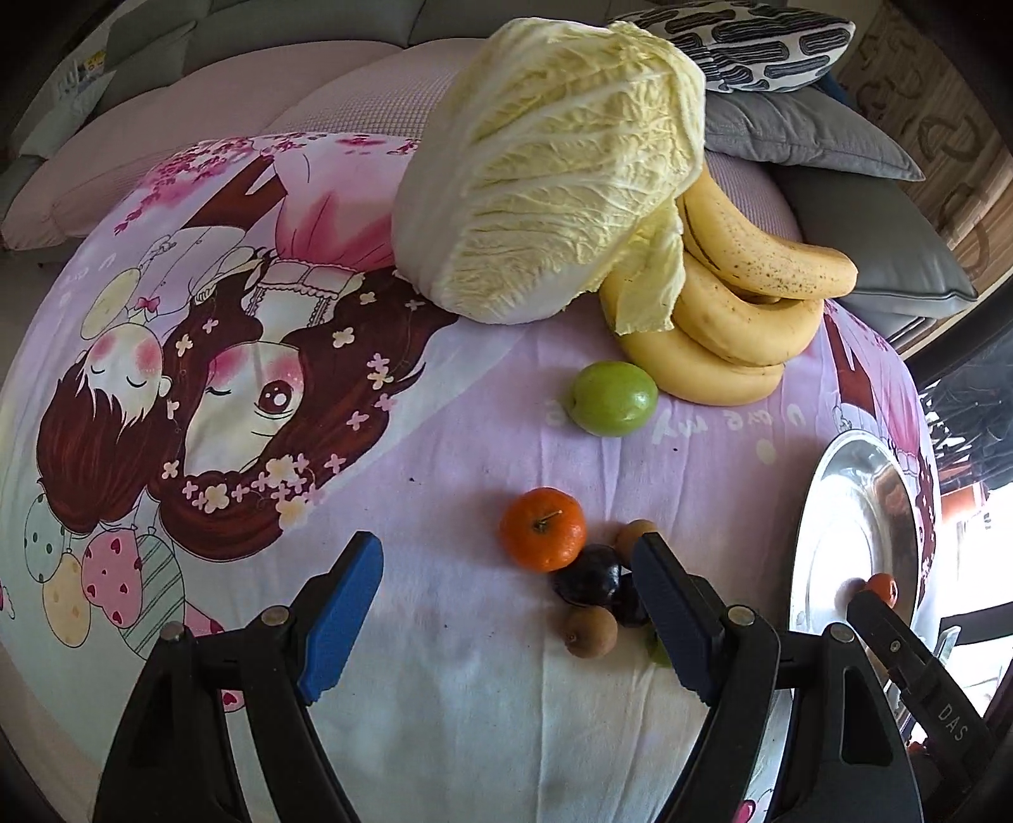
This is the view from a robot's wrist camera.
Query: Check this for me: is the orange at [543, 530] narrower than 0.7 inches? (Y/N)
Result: N
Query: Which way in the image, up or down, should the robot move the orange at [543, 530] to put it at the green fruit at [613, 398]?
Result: up
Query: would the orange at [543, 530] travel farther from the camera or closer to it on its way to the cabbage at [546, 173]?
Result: closer
